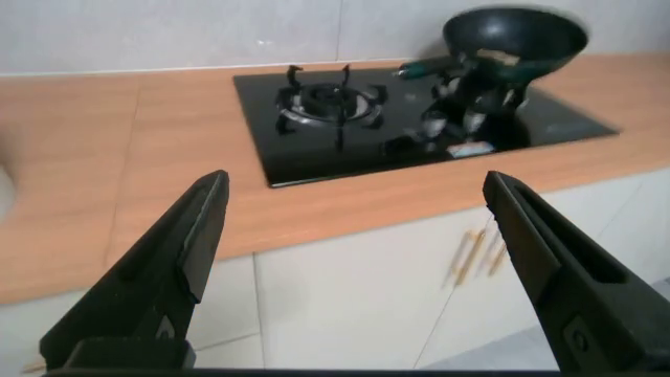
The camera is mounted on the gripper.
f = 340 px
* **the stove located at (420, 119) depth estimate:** 679 mm
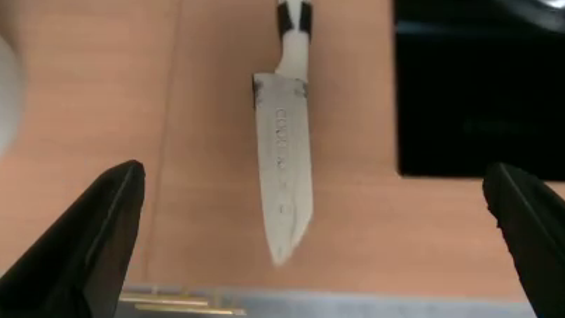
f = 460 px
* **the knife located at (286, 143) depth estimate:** 374 mm
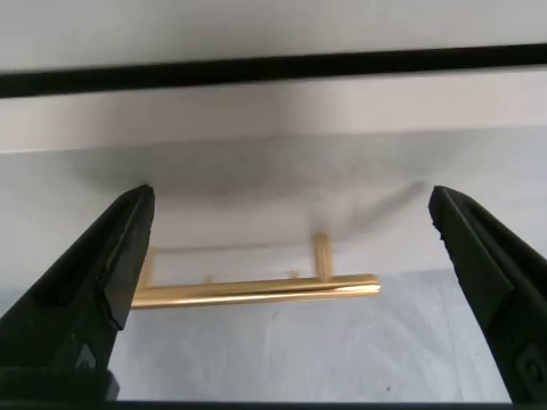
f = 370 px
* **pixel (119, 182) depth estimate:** 127 mm
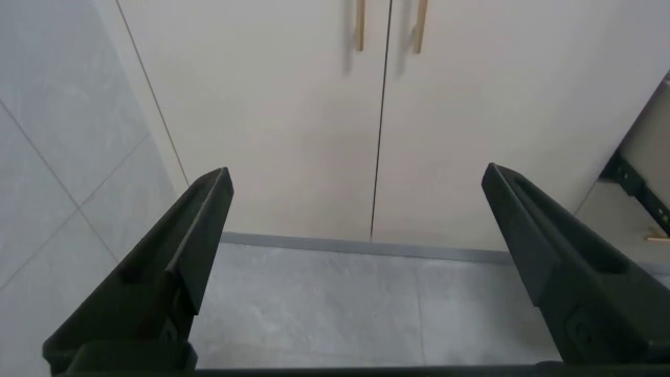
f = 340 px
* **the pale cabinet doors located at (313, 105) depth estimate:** 588 mm
